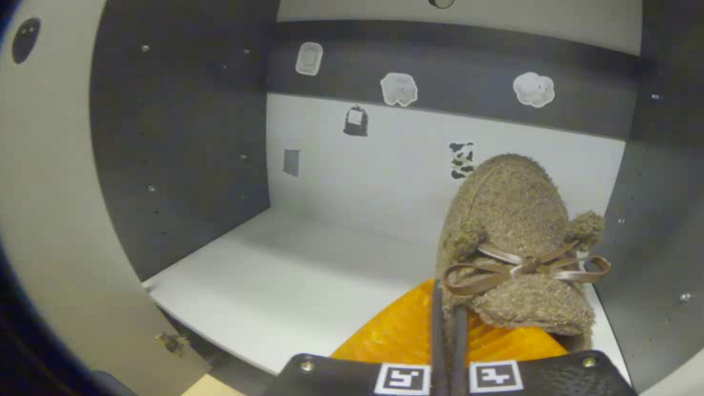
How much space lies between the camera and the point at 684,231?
132mm

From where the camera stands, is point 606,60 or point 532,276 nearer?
point 532,276

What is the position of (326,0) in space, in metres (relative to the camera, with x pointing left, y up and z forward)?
(0.055, 0.287, 0.333)

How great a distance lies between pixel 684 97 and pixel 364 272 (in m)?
0.401

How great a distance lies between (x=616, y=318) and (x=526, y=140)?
10.26 inches

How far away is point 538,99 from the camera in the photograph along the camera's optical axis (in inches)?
11.10

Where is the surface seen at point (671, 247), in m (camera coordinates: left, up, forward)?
(-0.248, -0.063, 0.147)

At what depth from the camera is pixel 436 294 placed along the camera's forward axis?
12.5cm

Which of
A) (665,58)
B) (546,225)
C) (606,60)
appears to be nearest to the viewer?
(546,225)

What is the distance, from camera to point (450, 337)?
9.9cm

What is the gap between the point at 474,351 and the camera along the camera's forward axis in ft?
0.281

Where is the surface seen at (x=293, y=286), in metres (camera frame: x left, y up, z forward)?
(0.073, -0.116, 0.346)

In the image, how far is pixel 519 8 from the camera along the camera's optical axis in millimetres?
245

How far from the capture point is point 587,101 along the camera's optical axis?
256 millimetres

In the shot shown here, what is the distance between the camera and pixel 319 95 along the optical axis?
1.287 ft

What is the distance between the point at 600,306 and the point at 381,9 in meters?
0.492

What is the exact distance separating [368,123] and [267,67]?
0.185 metres

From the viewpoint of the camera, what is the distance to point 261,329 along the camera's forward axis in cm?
28.3

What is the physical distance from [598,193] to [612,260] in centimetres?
10.2

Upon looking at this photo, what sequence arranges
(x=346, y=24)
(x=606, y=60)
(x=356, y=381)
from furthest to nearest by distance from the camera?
1. (x=346, y=24)
2. (x=606, y=60)
3. (x=356, y=381)

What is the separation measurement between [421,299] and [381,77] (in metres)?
0.309

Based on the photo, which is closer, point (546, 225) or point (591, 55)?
point (546, 225)

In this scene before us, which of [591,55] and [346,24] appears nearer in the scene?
[591,55]
